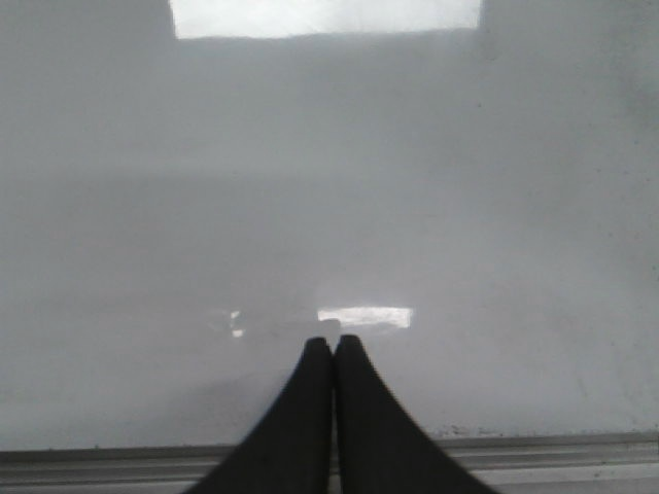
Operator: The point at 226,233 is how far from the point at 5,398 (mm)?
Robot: About 75 mm, straight-line.
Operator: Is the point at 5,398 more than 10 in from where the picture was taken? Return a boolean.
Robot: False
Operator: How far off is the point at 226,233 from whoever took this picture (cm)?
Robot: 15.5 cm, roughly.
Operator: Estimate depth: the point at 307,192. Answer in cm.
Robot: Around 15.9 cm.
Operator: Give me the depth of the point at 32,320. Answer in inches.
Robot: 5.8 in.
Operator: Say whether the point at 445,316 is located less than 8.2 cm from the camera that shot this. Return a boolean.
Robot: False
